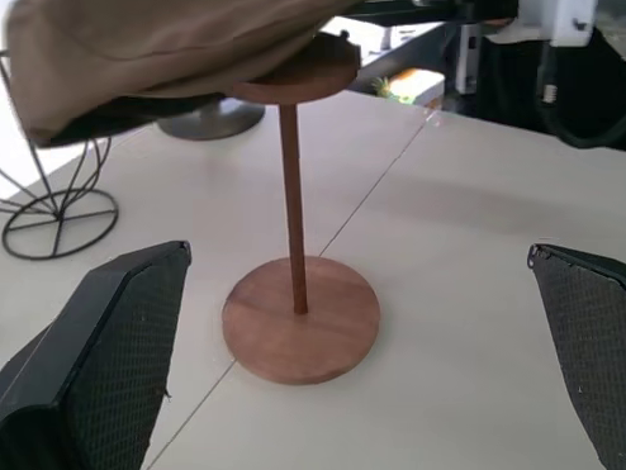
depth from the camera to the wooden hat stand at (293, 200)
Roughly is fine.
14 inches.
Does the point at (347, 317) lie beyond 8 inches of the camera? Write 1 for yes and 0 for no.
1
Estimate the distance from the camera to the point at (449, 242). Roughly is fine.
21 inches.
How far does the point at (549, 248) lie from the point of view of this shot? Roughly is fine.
4 inches.
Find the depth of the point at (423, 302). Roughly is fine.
18 inches.
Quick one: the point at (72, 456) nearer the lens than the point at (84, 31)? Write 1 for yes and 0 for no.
1
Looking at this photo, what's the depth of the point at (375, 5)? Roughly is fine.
11 inches.
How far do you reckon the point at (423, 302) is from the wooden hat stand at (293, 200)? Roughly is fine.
7 inches.
